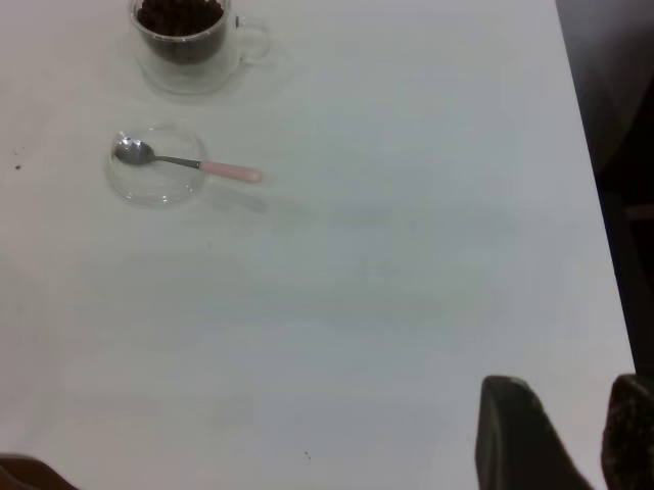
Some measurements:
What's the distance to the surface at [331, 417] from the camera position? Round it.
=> 46 cm
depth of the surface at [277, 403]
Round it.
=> 46 cm
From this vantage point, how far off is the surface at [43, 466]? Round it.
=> 43 cm
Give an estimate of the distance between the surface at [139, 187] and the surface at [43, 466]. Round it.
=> 23 cm
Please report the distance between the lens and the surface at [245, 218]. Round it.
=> 53 cm
